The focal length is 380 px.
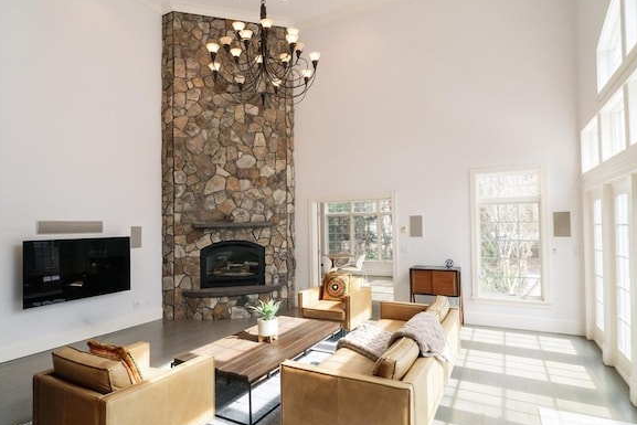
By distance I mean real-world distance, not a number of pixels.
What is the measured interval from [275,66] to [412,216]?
12.0 ft

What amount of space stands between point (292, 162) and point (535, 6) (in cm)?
458

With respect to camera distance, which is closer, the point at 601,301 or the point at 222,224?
the point at 601,301

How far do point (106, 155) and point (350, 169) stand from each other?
4.00 meters

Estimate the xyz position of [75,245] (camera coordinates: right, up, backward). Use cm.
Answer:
(-329, -45, -506)

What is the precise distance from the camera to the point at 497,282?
5.91 metres

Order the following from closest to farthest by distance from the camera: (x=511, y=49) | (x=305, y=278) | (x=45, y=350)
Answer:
(x=45, y=350) → (x=511, y=49) → (x=305, y=278)

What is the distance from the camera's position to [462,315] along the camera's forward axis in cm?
587

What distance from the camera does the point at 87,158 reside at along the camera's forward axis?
17.6 feet

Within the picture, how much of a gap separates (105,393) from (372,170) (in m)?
5.38

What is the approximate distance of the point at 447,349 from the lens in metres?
3.04

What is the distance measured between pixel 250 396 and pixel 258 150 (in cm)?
480

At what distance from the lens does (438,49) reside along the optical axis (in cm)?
625

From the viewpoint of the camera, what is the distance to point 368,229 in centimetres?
1120

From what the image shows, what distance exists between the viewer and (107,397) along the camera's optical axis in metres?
2.07

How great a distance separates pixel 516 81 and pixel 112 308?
22.8ft

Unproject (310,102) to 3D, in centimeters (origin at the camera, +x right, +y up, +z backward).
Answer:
(-15, 214, -735)

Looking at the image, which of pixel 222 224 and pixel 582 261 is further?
pixel 222 224

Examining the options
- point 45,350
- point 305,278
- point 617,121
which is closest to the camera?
point 617,121

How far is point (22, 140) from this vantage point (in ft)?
15.2

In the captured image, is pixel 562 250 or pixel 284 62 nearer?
pixel 284 62

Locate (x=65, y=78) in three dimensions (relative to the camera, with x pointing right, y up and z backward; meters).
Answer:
(-3.46, 1.83, -5.11)

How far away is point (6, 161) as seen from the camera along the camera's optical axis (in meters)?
4.46
